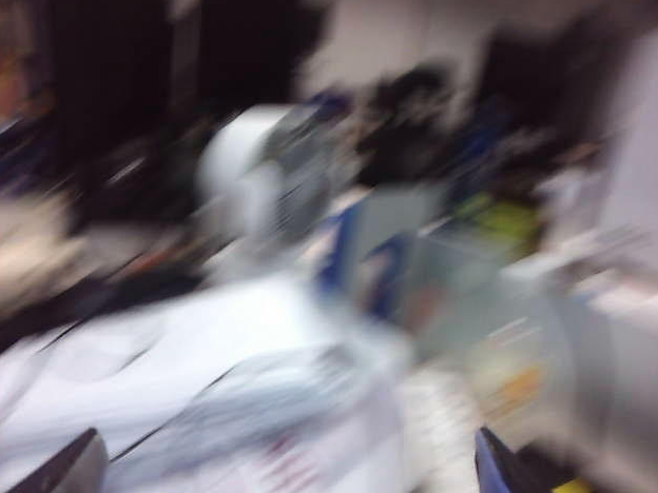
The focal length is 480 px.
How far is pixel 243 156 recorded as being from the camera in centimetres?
73.5

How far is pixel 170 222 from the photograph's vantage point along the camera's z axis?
3.166 feet

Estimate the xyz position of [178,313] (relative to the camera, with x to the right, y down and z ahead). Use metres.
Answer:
(-0.179, 0.080, 0.574)

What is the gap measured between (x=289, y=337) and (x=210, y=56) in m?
0.841

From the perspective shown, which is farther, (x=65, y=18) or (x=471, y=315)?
(x=65, y=18)

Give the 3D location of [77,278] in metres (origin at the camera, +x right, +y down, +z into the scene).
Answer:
(-0.348, 0.045, 0.670)

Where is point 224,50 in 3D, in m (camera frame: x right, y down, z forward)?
(-0.247, -0.464, 1.138)

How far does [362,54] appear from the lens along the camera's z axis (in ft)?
13.407

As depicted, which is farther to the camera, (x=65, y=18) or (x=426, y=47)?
(x=426, y=47)

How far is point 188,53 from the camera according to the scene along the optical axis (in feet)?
3.614

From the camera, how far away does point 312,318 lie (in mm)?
581

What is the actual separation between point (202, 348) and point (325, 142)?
41.1cm

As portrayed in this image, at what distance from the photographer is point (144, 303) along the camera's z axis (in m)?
0.644

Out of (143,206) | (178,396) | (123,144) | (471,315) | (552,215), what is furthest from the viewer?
(123,144)

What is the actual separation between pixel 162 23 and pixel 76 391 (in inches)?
34.84

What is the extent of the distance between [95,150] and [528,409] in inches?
36.84

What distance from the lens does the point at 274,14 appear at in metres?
1.160

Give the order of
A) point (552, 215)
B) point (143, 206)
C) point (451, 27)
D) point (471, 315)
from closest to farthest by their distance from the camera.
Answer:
point (471, 315) → point (552, 215) → point (143, 206) → point (451, 27)

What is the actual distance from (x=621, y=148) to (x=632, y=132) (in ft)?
0.087

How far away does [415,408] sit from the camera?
505mm

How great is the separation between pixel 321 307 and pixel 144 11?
798mm

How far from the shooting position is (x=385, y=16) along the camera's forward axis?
13.300 ft

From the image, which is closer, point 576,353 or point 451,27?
point 576,353
